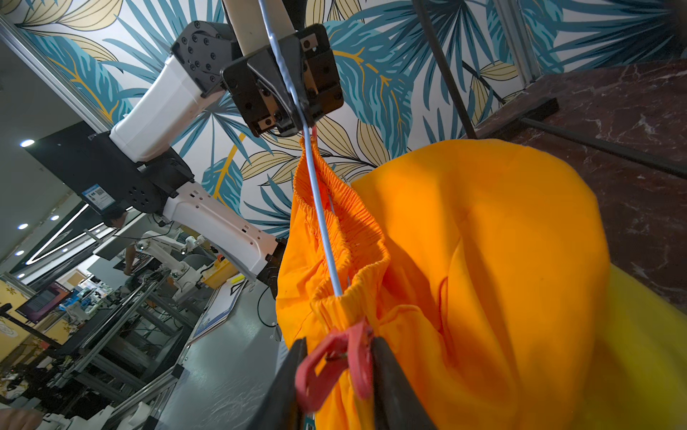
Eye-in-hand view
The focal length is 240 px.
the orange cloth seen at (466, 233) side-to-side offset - Right by 9.8 centimeters.
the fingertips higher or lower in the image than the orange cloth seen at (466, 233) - Lower.
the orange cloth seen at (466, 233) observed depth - 18.6 centimeters.
